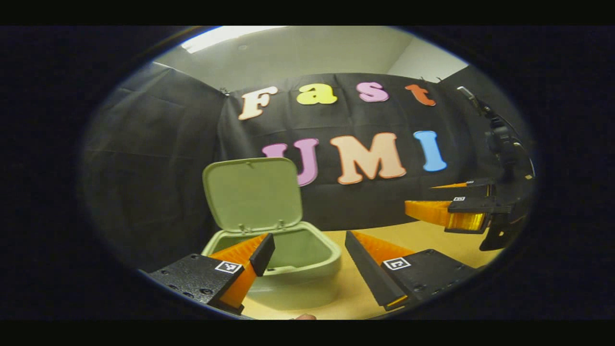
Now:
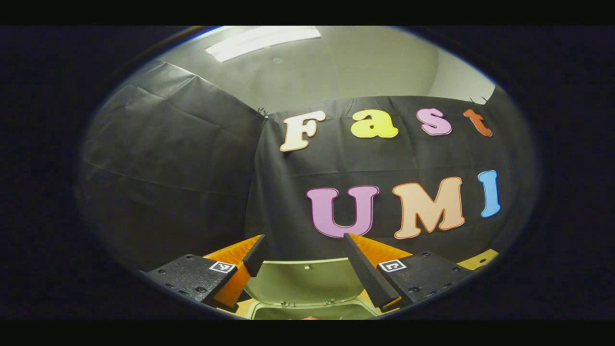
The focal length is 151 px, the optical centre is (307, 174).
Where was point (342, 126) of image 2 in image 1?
[290, 97]
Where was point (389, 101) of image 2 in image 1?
[334, 77]
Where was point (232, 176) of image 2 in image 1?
[200, 143]
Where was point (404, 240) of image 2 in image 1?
[350, 185]
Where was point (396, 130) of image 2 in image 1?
[335, 98]
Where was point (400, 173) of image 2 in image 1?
[337, 128]
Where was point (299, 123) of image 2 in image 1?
[255, 97]
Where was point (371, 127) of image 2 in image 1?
[314, 96]
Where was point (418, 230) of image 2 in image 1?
[359, 176]
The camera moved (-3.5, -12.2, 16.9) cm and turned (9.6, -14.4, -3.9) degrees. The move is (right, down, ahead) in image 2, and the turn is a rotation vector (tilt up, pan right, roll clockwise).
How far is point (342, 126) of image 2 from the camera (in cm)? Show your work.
In image 1: (290, 97)
Lens distortion: too large to triangulate
Depth ≈ 73.9 cm
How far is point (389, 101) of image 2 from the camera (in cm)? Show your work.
In image 1: (334, 77)
Lens distortion: too large to triangulate
Depth ≈ 69.5 cm
